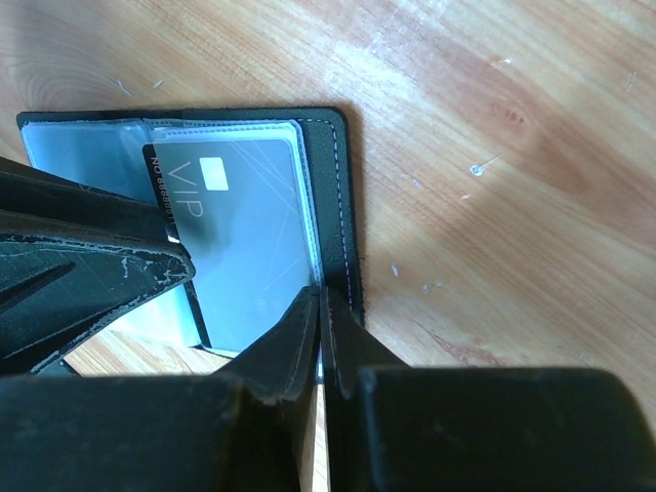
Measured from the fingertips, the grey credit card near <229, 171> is five centimetres away.
